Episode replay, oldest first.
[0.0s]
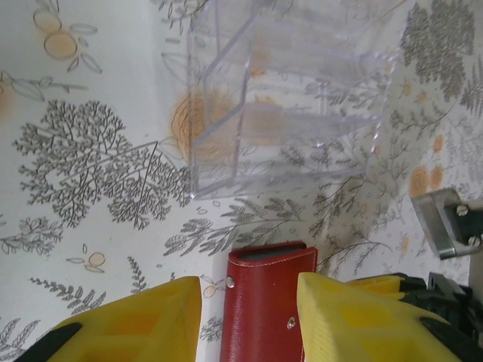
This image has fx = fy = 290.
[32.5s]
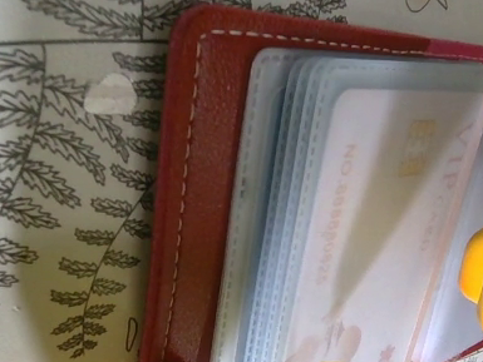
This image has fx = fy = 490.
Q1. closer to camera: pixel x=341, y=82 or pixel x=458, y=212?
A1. Pixel x=341, y=82 is closest.

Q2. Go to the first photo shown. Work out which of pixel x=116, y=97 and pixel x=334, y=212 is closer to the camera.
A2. Pixel x=116, y=97 is the nearer one.

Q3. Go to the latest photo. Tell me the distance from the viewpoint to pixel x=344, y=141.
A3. Around 3.3 in.

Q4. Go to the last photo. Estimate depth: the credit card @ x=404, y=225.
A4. The camera is 4.2 in from the credit card @ x=404, y=225.

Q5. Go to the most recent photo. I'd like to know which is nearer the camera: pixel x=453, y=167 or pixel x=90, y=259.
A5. Pixel x=90, y=259 is closer.

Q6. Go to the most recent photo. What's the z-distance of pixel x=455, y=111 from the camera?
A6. 4.1 in, roughly.

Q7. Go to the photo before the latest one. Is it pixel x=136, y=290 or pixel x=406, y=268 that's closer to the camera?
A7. Pixel x=136, y=290.

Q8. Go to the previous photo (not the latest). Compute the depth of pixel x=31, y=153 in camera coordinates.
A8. Its depth is about 5.0 in.

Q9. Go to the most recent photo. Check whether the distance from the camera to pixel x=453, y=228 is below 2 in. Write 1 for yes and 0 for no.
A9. 0

